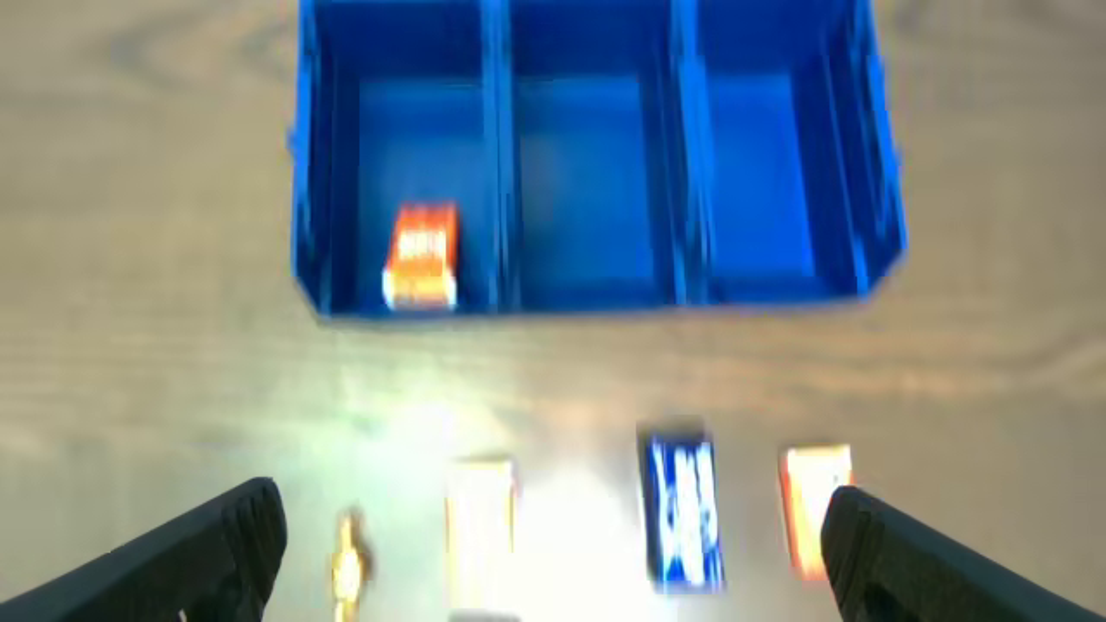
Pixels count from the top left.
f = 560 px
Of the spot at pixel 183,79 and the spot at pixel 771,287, the spot at pixel 771,287 is higher.
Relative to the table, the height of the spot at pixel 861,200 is 7 centimetres.
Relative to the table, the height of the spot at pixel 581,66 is 2 centimetres.
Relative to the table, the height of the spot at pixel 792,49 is 4 centimetres.
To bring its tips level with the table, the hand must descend 23 centimetres.
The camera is 33 centimetres above the table.
